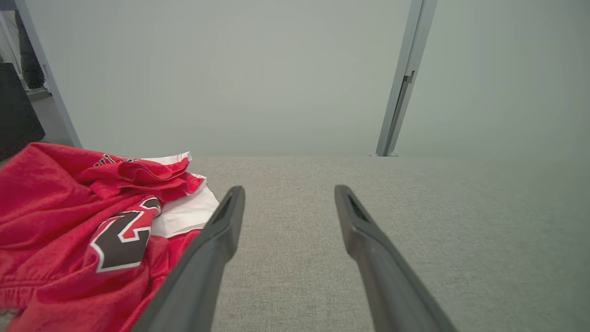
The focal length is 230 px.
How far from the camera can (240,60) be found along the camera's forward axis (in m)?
0.612

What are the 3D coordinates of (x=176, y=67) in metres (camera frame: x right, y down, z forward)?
(-0.327, -0.297, 0.610)

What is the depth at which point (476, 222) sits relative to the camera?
284 mm

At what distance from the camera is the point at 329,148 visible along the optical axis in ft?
2.517

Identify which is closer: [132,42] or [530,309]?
[530,309]

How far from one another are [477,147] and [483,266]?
743 millimetres

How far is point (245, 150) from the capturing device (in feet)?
2.468

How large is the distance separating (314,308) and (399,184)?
24.6 centimetres

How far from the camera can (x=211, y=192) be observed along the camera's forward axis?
33.3cm

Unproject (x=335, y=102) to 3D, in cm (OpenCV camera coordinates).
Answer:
(11.9, -22.2, 68.5)

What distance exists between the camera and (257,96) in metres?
0.665

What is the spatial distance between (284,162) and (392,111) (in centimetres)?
46.2

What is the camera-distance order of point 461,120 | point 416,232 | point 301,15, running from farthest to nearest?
point 461,120, point 301,15, point 416,232

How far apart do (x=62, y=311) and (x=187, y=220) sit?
0.384ft

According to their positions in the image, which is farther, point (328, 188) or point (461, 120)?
point (461, 120)

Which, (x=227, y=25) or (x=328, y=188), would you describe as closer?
(x=328, y=188)

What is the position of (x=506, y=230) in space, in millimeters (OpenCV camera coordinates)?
(262, 69, 273)

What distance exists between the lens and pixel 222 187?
0.342 metres

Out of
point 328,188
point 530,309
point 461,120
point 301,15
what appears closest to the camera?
point 530,309

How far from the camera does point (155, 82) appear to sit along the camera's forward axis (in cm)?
62.7

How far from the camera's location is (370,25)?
0.586 meters

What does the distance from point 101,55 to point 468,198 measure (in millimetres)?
892

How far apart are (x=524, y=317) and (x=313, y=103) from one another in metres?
0.622
